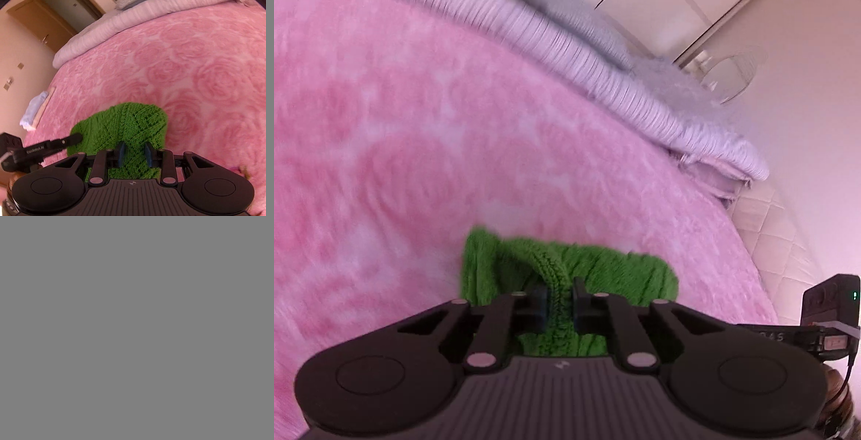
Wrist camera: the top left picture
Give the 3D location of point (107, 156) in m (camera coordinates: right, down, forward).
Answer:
(-0.019, 0.031, 0.092)

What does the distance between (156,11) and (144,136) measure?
0.612 metres

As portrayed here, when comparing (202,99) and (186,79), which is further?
(186,79)

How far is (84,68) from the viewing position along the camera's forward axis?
609 millimetres

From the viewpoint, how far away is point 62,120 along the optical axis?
1.460ft

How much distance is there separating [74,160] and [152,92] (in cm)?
23.0

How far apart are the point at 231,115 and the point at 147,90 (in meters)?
0.191

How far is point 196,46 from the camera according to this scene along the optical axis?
26.8 cm

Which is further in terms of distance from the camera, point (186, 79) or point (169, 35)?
point (169, 35)

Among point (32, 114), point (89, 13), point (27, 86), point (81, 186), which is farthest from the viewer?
point (89, 13)

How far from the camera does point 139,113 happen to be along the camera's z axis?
0.161 metres

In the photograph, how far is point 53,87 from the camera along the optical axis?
2.501ft

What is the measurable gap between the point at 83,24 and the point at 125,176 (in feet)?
12.137

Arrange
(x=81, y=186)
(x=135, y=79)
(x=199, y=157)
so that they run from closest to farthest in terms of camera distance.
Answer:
(x=81, y=186), (x=199, y=157), (x=135, y=79)

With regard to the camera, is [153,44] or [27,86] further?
[27,86]

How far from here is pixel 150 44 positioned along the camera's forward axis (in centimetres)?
38.8

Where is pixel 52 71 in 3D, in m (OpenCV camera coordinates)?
(-1.385, -0.789, 1.757)

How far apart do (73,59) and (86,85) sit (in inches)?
24.09

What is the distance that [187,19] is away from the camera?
0.348m

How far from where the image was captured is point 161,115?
0.516 ft

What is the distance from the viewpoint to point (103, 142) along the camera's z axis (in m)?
0.163

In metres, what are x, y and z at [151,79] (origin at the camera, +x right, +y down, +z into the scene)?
(0.048, -0.090, 0.299)

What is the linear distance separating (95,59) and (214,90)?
572 millimetres
